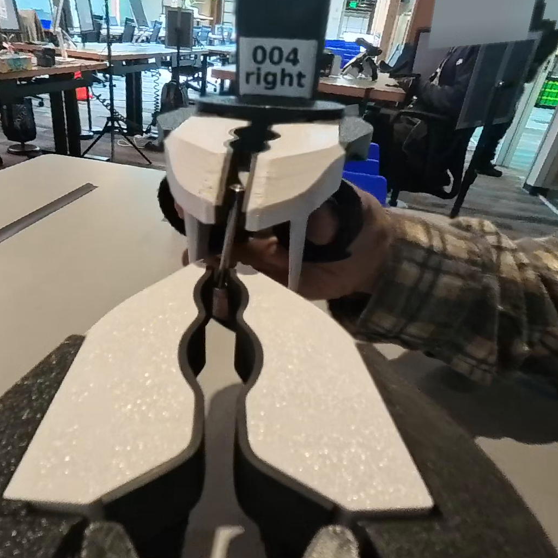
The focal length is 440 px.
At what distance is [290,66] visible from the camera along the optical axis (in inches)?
9.24

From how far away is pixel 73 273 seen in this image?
44.6cm

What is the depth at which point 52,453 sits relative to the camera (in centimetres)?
6.4

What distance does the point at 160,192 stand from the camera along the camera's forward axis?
0.210 m

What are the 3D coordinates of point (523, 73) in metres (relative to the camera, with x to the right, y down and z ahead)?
(0.853, -0.731, 1.743)

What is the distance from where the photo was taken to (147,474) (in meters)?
0.063

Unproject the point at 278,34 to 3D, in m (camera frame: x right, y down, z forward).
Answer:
(-0.003, -0.120, 0.224)

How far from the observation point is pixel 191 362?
0.095 metres

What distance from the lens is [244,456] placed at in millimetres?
69

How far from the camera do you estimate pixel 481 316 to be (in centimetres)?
31.8

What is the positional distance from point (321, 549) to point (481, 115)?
1959 mm

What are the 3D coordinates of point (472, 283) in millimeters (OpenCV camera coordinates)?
(123, 3, 309)

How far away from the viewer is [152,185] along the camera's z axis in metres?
0.740
